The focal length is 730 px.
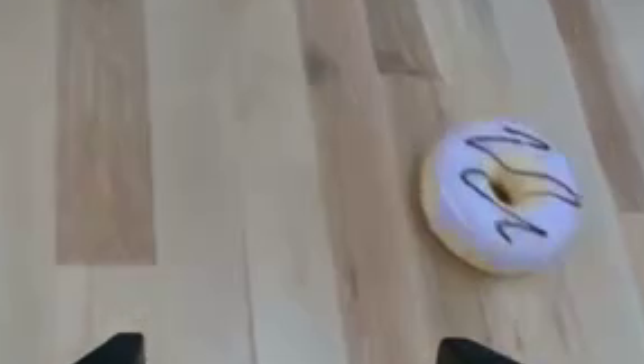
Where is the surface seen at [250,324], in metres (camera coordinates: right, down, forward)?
(-0.034, 0.067, 0.334)

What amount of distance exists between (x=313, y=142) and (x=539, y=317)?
0.488 ft

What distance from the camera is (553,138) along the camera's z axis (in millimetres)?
451

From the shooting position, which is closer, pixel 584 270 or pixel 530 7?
pixel 584 270

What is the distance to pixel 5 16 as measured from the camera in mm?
367

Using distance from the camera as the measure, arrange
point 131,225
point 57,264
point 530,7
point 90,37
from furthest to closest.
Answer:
point 530,7 → point 90,37 → point 131,225 → point 57,264

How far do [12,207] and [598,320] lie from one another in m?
0.305

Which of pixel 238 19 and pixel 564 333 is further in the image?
pixel 238 19

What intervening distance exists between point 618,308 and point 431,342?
114 millimetres

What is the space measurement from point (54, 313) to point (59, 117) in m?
0.101

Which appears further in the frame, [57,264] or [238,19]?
[238,19]

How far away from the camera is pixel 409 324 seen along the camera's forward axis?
0.362 meters

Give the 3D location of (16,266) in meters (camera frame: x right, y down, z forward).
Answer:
(-0.137, 0.037, 0.309)

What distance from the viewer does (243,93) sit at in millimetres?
394

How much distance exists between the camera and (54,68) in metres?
0.362

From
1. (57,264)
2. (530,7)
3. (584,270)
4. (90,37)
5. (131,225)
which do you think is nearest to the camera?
(57,264)

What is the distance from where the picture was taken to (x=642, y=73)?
0.501 meters

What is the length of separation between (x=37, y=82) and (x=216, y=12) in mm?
110

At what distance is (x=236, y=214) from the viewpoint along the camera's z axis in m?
0.358

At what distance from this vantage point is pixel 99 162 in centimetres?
34.6

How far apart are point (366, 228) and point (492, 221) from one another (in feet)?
0.201

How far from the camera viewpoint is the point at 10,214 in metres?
0.319

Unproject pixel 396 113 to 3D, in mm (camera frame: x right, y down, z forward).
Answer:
(39, -37, 421)
